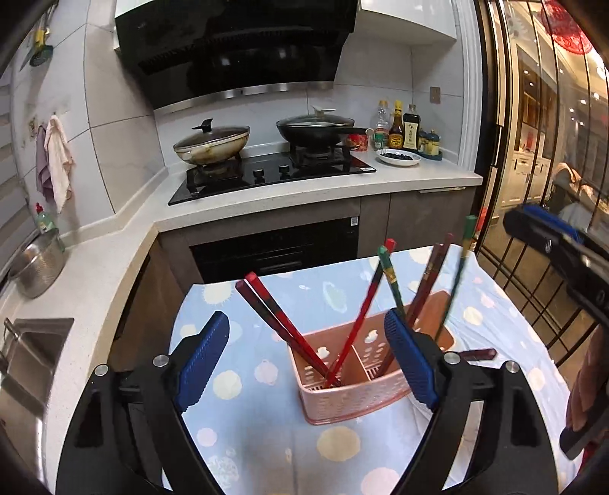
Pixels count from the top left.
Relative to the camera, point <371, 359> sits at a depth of 27.4 cm.
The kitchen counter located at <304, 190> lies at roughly 70.0 cm from the camera.
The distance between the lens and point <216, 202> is 68.1 cm.
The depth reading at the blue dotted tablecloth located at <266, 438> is 22.5 cm.
